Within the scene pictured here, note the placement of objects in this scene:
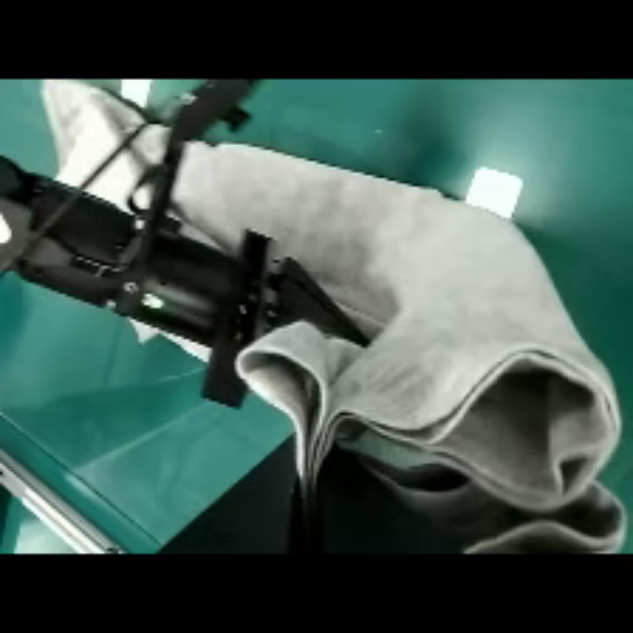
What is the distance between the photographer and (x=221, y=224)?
1.484 ft

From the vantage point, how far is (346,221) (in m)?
0.416

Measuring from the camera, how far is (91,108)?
1.723 ft

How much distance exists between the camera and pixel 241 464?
509mm

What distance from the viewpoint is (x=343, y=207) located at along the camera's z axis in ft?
1.366

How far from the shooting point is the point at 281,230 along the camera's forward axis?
1.432ft

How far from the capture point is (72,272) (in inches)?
13.60

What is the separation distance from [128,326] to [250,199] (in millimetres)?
186

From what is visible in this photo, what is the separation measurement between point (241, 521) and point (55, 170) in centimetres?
55.7

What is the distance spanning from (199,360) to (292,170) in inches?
6.85

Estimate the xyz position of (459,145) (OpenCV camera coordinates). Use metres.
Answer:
(0.112, -0.125, 0.393)

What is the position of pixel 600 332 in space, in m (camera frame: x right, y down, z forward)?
(0.181, -0.011, 0.362)

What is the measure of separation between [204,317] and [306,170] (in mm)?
140

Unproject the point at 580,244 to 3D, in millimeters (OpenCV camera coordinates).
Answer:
(170, -60, 362)

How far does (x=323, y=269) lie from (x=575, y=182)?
0.156 meters

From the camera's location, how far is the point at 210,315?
0.350 m

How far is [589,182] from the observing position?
35.6 centimetres

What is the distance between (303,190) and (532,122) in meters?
0.142
